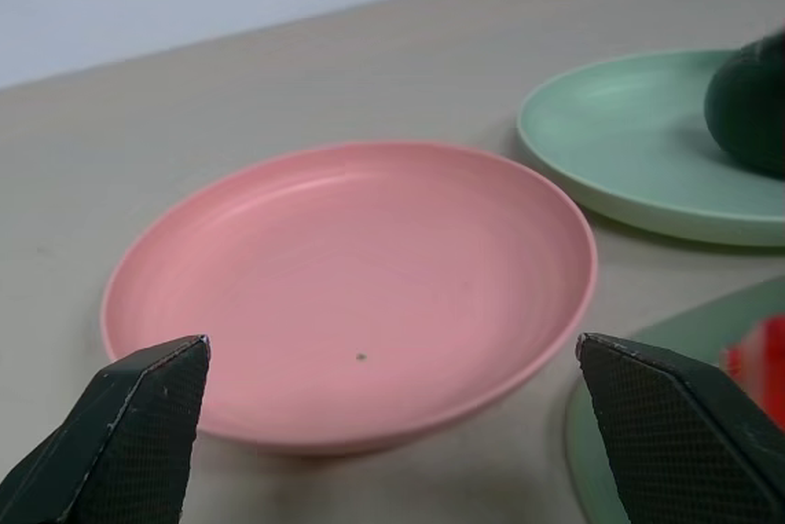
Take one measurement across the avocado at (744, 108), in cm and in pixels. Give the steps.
Real span ≈ 5.4 cm
Opposite edges: (744, 47), (744, 167)
Apparent span = 167 − 47 = 120 px
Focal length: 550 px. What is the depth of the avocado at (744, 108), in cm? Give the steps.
Depth = focal length × real span / apparent span = 550 × 5.4 / 120 = 24.8 cm
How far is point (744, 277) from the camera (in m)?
0.20
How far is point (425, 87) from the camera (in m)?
0.40
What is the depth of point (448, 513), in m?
0.15
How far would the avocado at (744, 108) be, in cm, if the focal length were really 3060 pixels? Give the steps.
Depth = focal length × real span / apparent span = 3060 × 5.4 / 120 = 137.7 cm
